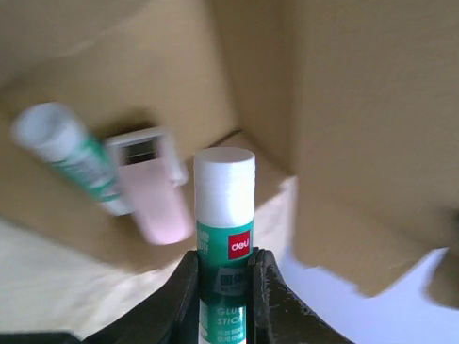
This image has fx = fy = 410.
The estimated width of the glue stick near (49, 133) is 0.02 metres.
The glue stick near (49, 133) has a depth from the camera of 0.15 metres.
